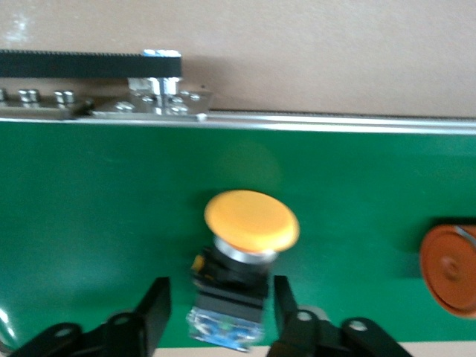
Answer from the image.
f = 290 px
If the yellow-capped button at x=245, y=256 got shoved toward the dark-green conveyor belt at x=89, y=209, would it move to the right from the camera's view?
no

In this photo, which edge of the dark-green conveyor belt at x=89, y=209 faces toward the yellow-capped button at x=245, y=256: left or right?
right

